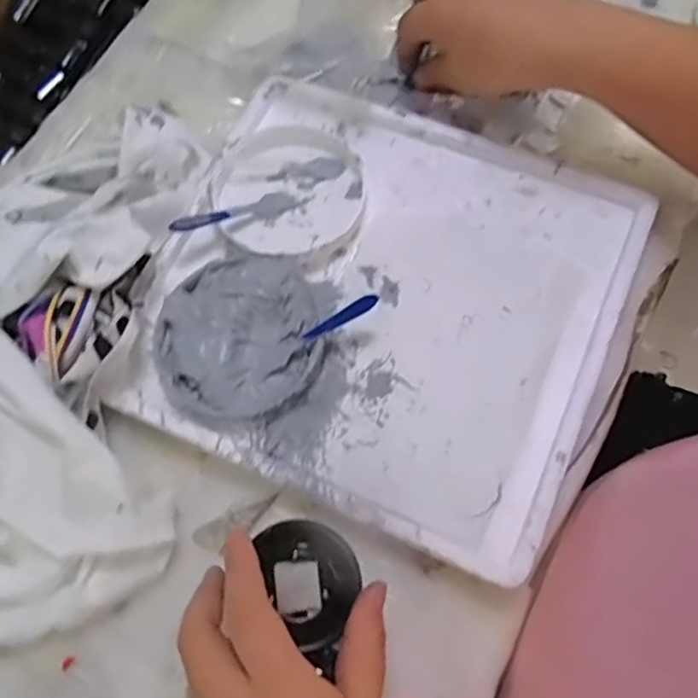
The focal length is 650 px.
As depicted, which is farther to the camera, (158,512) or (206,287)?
(206,287)

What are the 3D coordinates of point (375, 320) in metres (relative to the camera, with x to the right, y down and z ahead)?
(0.016, -0.017, 0.390)

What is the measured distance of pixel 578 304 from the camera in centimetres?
37.9

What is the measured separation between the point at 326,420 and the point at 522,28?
24.9 cm

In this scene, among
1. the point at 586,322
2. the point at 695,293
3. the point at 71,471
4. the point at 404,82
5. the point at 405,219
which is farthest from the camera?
the point at 695,293

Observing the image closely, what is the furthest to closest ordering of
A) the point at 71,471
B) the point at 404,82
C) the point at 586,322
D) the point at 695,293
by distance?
the point at 695,293 > the point at 404,82 > the point at 586,322 > the point at 71,471

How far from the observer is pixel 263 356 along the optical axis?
381 mm

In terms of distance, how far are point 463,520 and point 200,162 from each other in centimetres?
29.0

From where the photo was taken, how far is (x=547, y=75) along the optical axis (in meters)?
0.38

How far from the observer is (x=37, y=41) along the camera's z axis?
3.056ft

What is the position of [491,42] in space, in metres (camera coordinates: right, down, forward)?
(0.083, -0.179, 0.379)

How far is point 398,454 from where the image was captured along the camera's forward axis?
1.176ft

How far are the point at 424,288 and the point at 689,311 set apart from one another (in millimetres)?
898

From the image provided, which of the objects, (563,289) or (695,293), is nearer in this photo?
(563,289)

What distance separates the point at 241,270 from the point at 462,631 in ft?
0.78

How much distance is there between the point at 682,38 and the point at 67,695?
1.569 ft

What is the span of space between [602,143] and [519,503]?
0.845 feet

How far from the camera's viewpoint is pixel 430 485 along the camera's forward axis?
350 millimetres

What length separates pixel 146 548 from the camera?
336 mm

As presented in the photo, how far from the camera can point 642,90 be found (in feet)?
1.17

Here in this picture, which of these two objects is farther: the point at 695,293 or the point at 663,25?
the point at 695,293

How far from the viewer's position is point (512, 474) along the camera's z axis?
34.7 cm

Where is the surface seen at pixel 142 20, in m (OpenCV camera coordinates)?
(-0.170, -0.270, 0.533)
